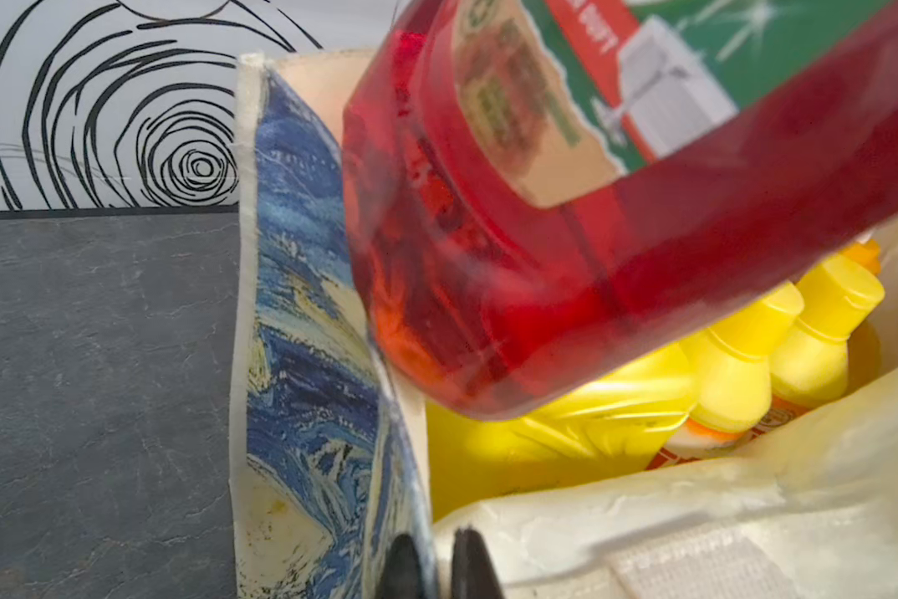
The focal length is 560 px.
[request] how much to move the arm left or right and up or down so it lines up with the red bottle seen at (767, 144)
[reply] 0.04 m to the right and 0.07 m up to line up with the red bottle seen at (767, 144).
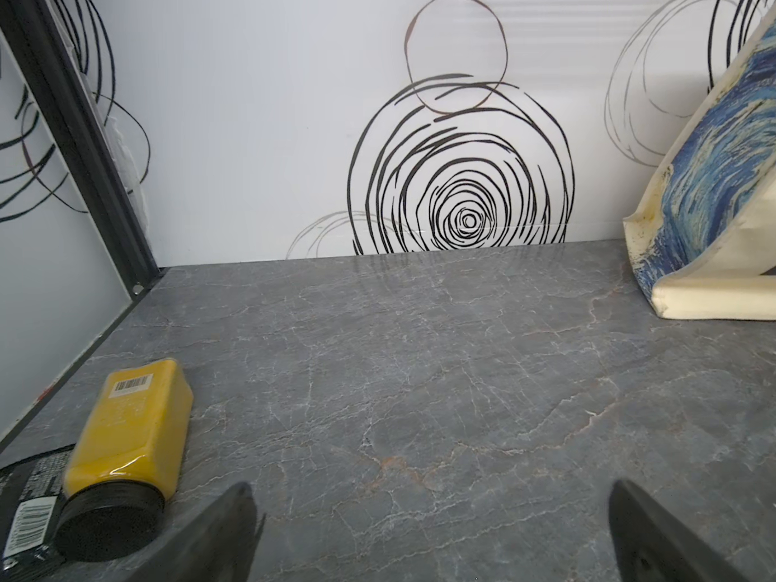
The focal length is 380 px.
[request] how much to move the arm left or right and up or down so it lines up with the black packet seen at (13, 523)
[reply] 0.22 m to the left and 0.11 m down to line up with the black packet seen at (13, 523).
